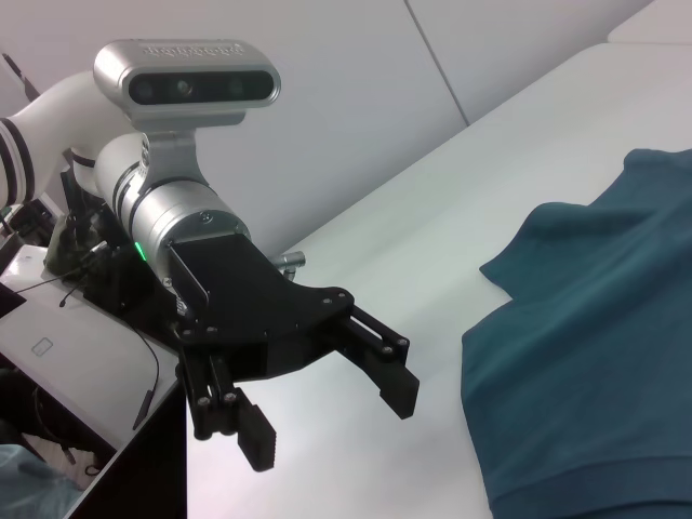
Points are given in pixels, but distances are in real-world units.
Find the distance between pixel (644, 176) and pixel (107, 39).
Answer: 21.8 inches
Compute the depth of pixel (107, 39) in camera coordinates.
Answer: 27.8 inches
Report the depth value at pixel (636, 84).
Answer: 24.7 inches
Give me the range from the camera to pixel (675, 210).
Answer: 16.7 inches
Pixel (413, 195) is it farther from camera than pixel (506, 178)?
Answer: Yes
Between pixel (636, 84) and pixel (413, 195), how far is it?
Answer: 9.5 inches
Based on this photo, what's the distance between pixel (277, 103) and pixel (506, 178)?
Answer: 11.7 inches
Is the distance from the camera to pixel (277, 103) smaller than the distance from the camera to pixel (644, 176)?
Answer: No
